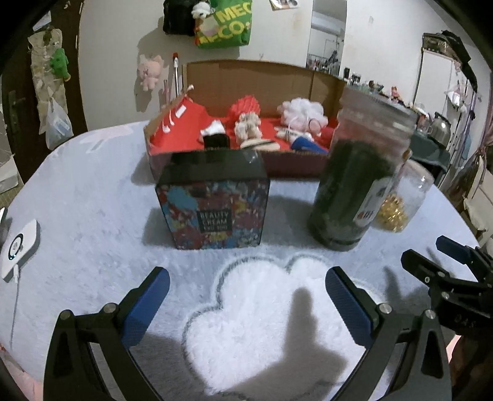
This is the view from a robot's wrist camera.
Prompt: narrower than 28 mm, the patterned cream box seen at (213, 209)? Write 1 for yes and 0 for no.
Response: 0

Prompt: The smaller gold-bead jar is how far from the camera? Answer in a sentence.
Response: Looking through the camera, the smaller gold-bead jar is about 152 mm away.

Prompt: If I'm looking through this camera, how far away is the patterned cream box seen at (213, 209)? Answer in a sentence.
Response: The patterned cream box seen at (213, 209) appears at a camera distance of 117 mm.

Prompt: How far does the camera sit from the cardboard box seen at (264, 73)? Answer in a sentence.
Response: Looking through the camera, the cardboard box seen at (264, 73) is about 325 mm away.

